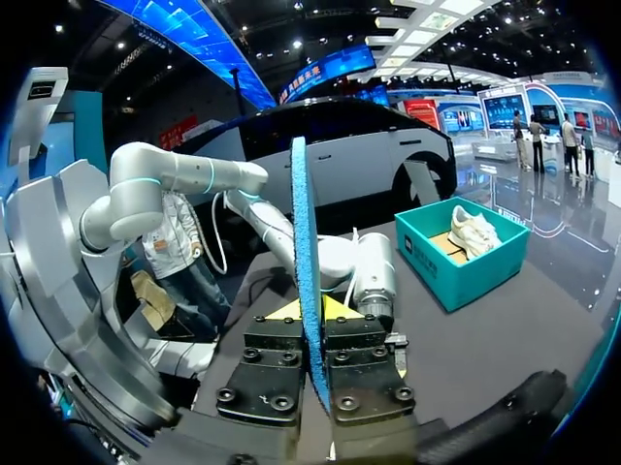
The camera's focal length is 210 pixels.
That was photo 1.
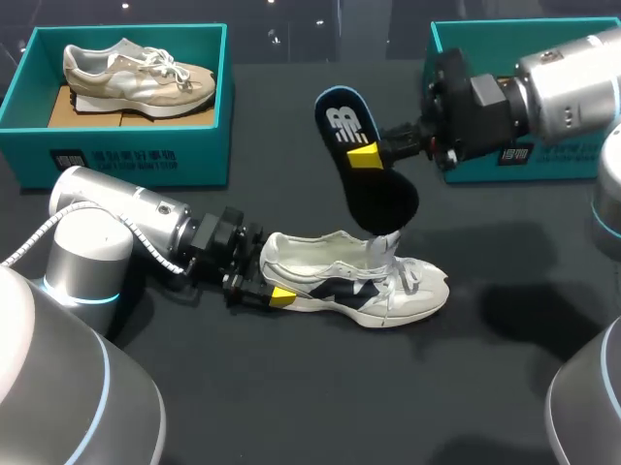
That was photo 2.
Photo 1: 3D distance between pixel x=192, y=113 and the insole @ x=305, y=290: 6.45 m
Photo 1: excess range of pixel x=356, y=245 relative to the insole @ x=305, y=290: 0.41 m
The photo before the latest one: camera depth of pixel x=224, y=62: 4.09 m
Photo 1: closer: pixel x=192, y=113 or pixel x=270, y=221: pixel x=270, y=221
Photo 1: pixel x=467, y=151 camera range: 4.56 m
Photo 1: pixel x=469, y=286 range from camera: 0.36 m
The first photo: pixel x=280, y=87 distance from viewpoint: 4.74 m
